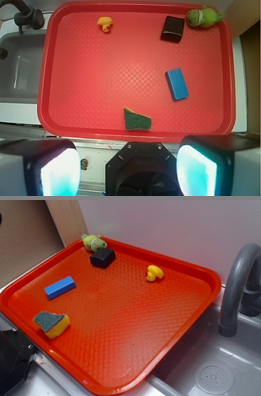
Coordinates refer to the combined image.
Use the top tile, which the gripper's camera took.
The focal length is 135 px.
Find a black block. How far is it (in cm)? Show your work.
Position in the image: (172, 29)
Opposite edges: (170, 41), (175, 17)
Size in pixels = sqrt((175 - 170)^2 + (41 - 17)^2) = 25 px
Actual size ≈ 5.3 cm
Distance = focal length * actual size / size in pixels = 135 * 5.3 / 25 = 28.6 cm
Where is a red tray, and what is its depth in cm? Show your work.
Position in the image: (102, 81)
Opposite edges: (41, 68), (234, 74)
Size in pixels = sqrt((234 - 41)^2 + (74 - 68)^2) = 193 px
Actual size ≈ 43.2 cm
Distance = focal length * actual size / size in pixels = 135 * 43.2 / 193 = 30.2 cm
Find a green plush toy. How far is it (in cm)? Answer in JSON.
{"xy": [202, 17], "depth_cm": 28.2}
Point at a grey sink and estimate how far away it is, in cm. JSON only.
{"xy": [21, 69], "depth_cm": 31.5}
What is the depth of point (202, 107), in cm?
28.8
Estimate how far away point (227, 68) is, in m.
0.286
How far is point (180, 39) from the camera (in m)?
0.294
